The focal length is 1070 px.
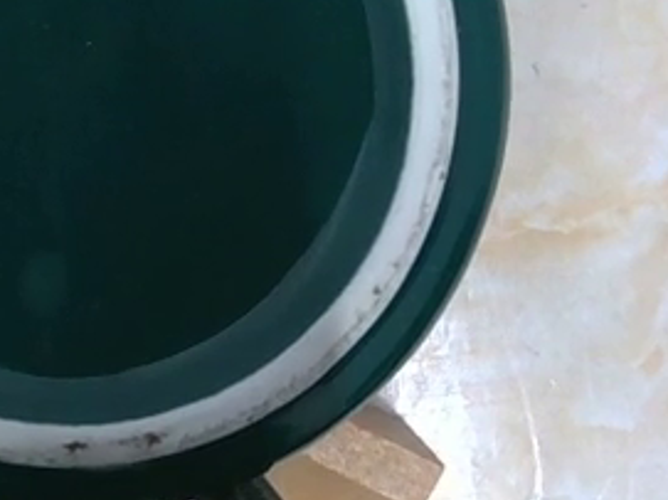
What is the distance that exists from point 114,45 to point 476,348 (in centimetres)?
11.3

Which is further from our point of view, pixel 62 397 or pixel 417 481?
pixel 417 481

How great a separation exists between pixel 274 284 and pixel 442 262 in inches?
0.62

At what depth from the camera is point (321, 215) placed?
0.098m

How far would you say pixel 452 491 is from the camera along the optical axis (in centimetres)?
19.4

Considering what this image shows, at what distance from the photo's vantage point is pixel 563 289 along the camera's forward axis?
0.193 metres

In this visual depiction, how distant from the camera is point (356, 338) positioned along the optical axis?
3.92 inches

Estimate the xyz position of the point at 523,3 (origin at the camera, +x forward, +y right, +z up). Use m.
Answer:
(0.186, 0.030, 0.041)

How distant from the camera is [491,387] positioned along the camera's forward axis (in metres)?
0.192

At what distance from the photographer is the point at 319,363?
0.328 ft

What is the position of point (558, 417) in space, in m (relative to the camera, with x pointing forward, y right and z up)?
(0.195, 0.039, -0.030)

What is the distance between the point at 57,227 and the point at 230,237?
16 mm

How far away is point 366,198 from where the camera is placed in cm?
9.8

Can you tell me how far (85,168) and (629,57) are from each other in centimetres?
12.3

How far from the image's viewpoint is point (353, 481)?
0.165 metres

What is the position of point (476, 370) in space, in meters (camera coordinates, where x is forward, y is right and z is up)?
(0.192, 0.024, -0.021)

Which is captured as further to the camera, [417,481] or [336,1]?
[417,481]

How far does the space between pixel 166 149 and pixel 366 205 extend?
0.061ft

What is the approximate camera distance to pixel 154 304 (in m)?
0.095
